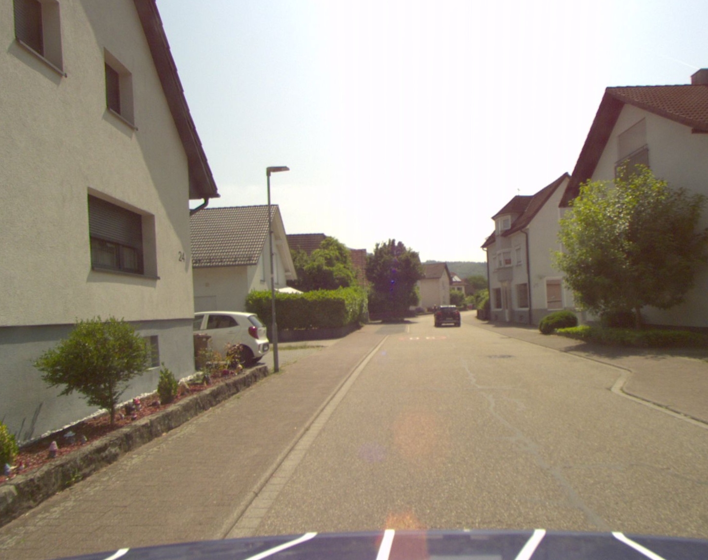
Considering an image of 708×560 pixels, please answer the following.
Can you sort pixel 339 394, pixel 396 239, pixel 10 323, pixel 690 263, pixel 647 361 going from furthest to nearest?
1. pixel 396 239
2. pixel 690 263
3. pixel 647 361
4. pixel 339 394
5. pixel 10 323

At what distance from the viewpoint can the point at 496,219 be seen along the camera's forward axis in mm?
34162

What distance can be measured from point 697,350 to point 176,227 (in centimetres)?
1430

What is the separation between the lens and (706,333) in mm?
13138

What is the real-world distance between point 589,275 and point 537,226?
1576cm

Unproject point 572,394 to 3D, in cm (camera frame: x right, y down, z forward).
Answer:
(395, 206, 756)

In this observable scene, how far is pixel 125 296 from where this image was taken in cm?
775

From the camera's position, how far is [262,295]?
2481cm

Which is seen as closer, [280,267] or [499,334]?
[499,334]

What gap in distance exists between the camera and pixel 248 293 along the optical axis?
24.8 m

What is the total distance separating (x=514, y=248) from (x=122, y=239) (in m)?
28.6

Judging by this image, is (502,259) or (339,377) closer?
(339,377)

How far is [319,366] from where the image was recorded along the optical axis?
1268cm

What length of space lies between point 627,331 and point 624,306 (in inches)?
72.1

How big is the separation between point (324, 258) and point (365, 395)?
3185 cm

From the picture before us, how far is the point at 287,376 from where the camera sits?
35.5ft

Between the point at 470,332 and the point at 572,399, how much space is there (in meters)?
18.7

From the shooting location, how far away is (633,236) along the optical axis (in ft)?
45.0

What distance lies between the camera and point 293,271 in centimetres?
3435

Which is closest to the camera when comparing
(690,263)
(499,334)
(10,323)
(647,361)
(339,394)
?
(10,323)

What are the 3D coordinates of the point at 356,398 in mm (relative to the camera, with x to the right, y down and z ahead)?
(83, 2217, 8173)

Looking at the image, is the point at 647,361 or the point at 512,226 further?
the point at 512,226

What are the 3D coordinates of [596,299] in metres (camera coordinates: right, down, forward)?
(8.43, 0.69, 14.66)
